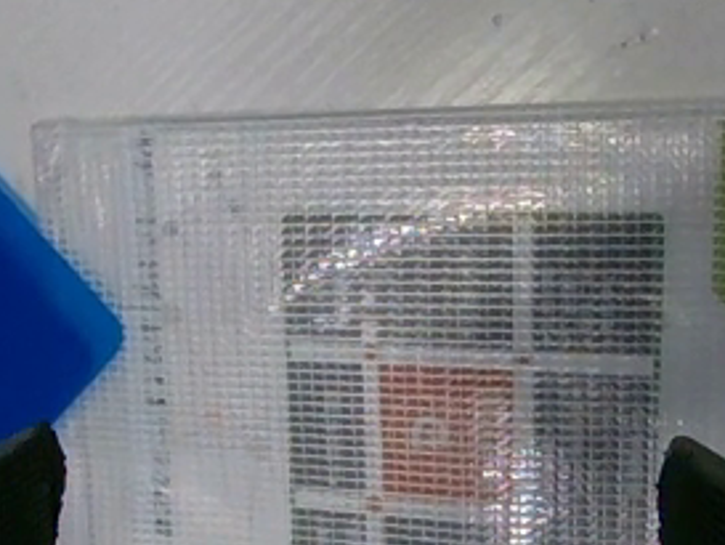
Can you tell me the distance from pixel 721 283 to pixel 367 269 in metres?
0.082

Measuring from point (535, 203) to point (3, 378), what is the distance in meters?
0.154

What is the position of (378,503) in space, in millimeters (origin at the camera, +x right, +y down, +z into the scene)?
(4, 58, 258)

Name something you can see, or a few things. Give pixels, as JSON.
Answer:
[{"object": "clear mesh pouch", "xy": [612, 535]}]

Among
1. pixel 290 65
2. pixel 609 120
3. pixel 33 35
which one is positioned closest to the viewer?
pixel 609 120

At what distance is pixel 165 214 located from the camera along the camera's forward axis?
27.0 centimetres

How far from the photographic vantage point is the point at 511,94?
241 millimetres

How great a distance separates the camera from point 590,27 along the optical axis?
0.767 feet

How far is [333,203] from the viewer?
255 millimetres

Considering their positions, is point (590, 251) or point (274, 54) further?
point (274, 54)

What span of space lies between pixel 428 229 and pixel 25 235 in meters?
0.112

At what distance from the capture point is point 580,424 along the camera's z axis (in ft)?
0.789

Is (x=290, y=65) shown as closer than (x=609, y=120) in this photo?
No

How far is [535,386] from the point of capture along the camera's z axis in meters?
0.243

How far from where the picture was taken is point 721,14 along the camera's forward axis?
0.225 m

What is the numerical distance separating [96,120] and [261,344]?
7.3 cm

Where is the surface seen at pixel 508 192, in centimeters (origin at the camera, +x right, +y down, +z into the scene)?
(3.4, -1.8, 24.0)

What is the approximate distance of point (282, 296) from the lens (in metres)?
0.261
